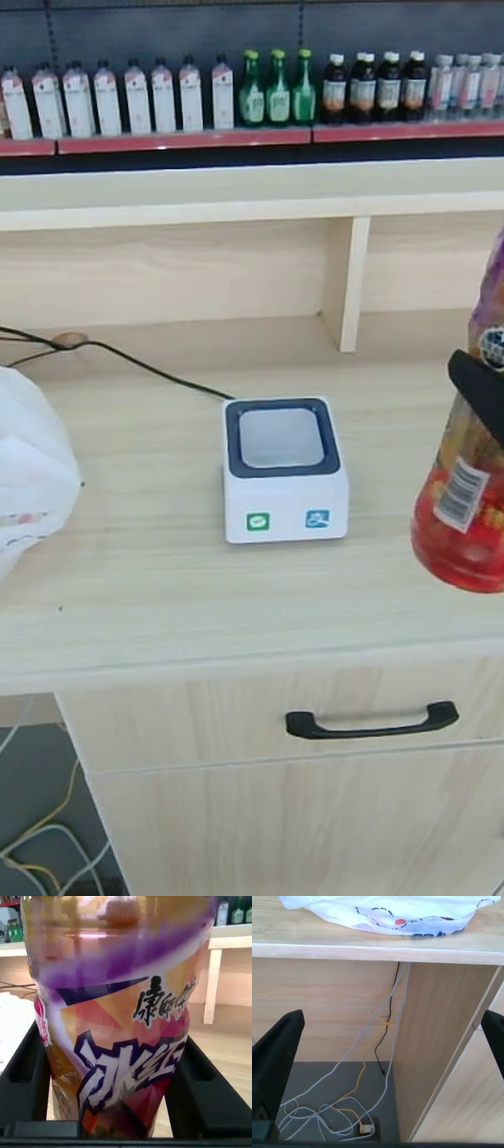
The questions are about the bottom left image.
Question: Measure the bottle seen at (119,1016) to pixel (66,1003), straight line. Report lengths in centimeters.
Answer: 1.6

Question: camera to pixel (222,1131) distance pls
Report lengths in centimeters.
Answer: 6.8

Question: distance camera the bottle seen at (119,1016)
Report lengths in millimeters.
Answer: 65

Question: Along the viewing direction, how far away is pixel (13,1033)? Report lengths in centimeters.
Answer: 44.4

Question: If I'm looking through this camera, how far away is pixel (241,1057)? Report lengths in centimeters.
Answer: 42.4

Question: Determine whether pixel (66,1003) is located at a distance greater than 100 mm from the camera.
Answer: No.

